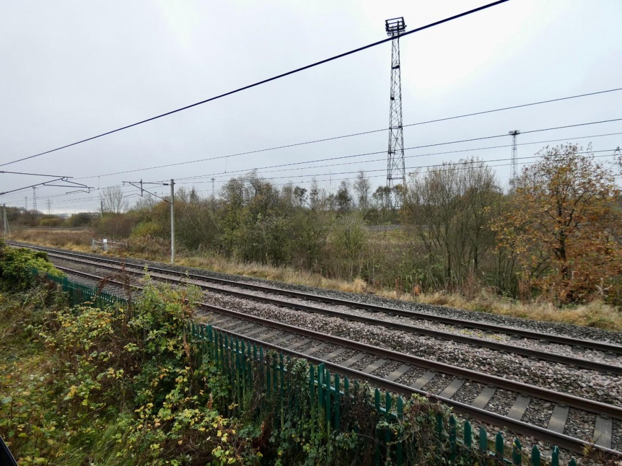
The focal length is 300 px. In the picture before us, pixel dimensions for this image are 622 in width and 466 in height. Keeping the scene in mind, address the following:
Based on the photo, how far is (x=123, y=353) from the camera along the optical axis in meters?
5.00

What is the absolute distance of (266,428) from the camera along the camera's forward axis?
3.67 meters

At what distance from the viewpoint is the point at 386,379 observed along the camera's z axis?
5.08 meters

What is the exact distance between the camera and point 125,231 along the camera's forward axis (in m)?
29.8

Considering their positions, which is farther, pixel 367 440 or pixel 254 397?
pixel 254 397

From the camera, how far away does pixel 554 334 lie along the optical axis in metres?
7.03

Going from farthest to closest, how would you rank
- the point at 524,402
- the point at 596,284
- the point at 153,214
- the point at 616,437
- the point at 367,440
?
the point at 153,214 → the point at 596,284 → the point at 524,402 → the point at 616,437 → the point at 367,440

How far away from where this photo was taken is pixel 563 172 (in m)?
10.2

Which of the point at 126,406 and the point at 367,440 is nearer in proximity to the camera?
the point at 367,440

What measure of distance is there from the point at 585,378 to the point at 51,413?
812cm

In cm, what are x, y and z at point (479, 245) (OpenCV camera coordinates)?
(818, 59, 1444)

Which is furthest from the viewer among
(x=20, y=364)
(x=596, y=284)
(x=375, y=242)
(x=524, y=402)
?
(x=375, y=242)

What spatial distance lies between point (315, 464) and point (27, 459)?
9.25 feet

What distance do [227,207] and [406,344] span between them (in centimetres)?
1813

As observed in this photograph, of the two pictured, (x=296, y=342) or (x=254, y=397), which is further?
(x=296, y=342)

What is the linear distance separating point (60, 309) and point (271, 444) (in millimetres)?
7351

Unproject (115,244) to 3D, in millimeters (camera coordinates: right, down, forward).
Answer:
(-17207, 983, 26266)

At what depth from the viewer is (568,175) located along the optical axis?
10141 mm

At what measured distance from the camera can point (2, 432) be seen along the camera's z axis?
3.16 meters

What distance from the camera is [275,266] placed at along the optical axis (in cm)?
1894

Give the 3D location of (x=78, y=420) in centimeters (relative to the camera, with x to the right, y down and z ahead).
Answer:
(-303, 245, 388)

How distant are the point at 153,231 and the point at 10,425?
2525cm

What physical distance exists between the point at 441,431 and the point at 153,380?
159 inches
